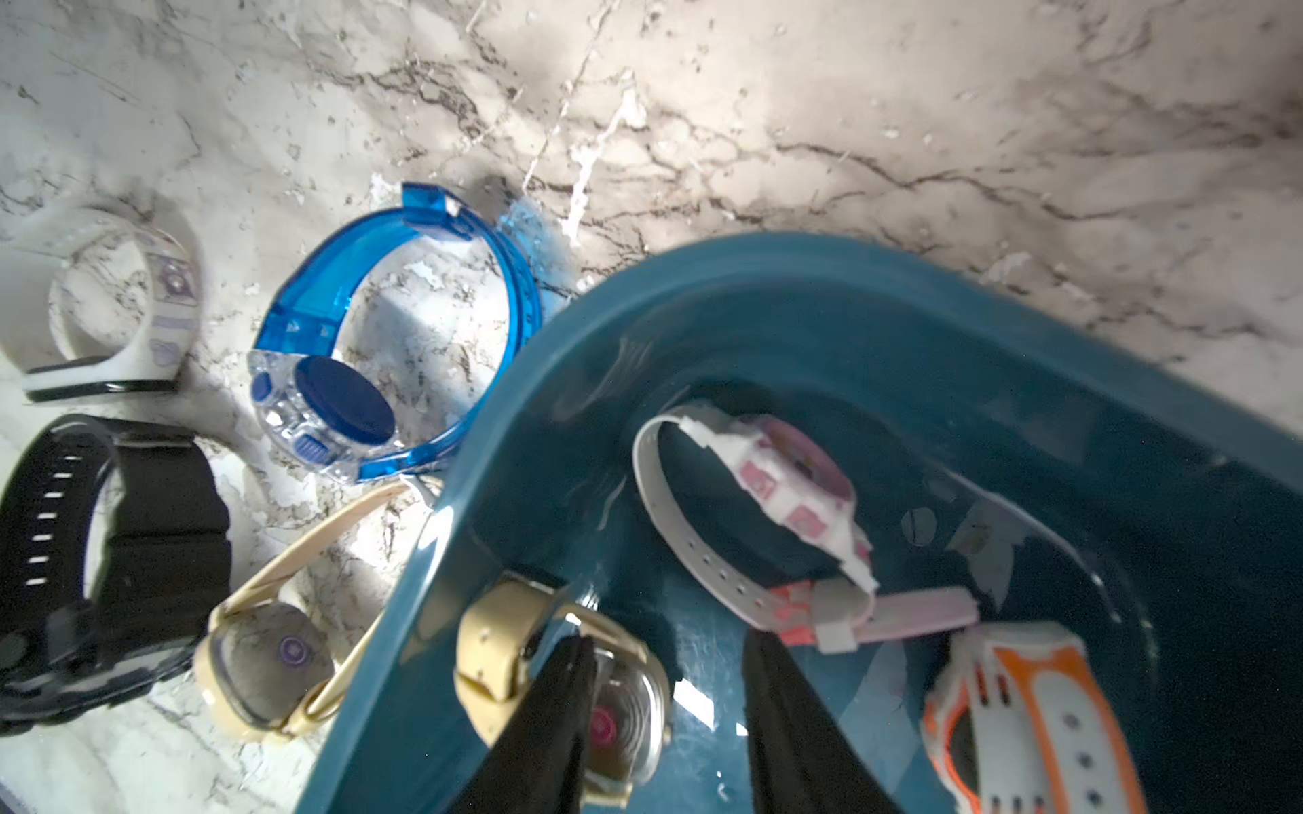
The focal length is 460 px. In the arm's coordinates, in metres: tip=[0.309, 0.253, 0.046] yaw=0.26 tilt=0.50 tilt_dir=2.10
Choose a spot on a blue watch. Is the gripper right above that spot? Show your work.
Blue watch: pixel (338, 395)
Going straight down, the gripper lands at: (674, 595)
Error right in the image: about -0.092 m
Error up in the image: about 0.054 m
Image right, in the arm's axes = (cos(yaw), sin(yaw)) = (cos(0.26), sin(0.26)) = (0.966, 0.257)
Image up, in the arm's axes = (-sin(yaw), cos(yaw)) = (-0.257, 0.966)
Move = error right * image right + error up * image up = -0.092 * (0.966, 0.257) + 0.054 * (-0.257, 0.966) = (-0.103, 0.029) m
Target = tip + move = (0.309, 0.253) + (-0.103, 0.029) = (0.206, 0.282) m
Distance to move = sqrt((-0.103)^2 + 0.029^2) = 0.107 m
Lined up (within 0.02 m)? 0.107 >= 0.02, so no
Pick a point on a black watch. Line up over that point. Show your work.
Black watch: pixel (161, 522)
Going straight down, the gripper lands at: (674, 595)
Error right in the image: about -0.149 m
Error up in the image: about 0.019 m
Image right, in the arm's axes = (cos(yaw), sin(yaw)) = (cos(0.26), sin(0.26)) = (0.966, 0.257)
Image up, in the arm's axes = (-sin(yaw), cos(yaw)) = (-0.257, 0.966)
Move = error right * image right + error up * image up = -0.149 * (0.966, 0.257) + 0.019 * (-0.257, 0.966) = (-0.149, -0.020) m
Target = tip + move = (0.309, 0.253) + (-0.149, -0.020) = (0.160, 0.233) m
Distance to move = sqrt((-0.149)^2 + (-0.020)^2) = 0.150 m
Lined up before the move (within 0.02 m)? 0.150 >= 0.02, so no
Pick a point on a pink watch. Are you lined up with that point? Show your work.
Pink watch: pixel (790, 487)
Going straight down, the gripper lands at: (674, 595)
Error right in the image: about 0.028 m
Error up in the image: about 0.035 m
Image right, in the arm's axes = (cos(yaw), sin(yaw)) = (cos(0.26), sin(0.26)) = (0.966, 0.257)
Image up, in the arm's axes = (-sin(yaw), cos(yaw)) = (-0.257, 0.966)
Move = error right * image right + error up * image up = 0.028 * (0.966, 0.257) + 0.035 * (-0.257, 0.966) = (0.018, 0.041) m
Target = tip + move = (0.309, 0.253) + (0.018, 0.041) = (0.327, 0.294) m
Distance to move = sqrt(0.018^2 + 0.041^2) = 0.045 m
Lined up (within 0.02 m)? 0.045 >= 0.02, so no
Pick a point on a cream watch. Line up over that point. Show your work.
Cream watch: pixel (499, 656)
Going straight down, the gripper lands at: (674, 595)
Error right in the image: about -0.026 m
Error up in the image: about 0.008 m (as if seen from straight overhead; perspective puts the point's pixel below the landing spot)
Image right, in the arm's axes = (cos(yaw), sin(yaw)) = (cos(0.26), sin(0.26)) = (0.966, 0.257)
Image up, in the arm's axes = (-sin(yaw), cos(yaw)) = (-0.257, 0.966)
Move = error right * image right + error up * image up = -0.026 * (0.966, 0.257) + 0.008 * (-0.257, 0.966) = (-0.027, 0.001) m
Target = tip + move = (0.309, 0.253) + (-0.027, 0.001) = (0.282, 0.254) m
Distance to move = sqrt((-0.027)^2 + 0.001^2) = 0.027 m
Lined up before the move (within 0.02 m)? 0.027 >= 0.02, so no
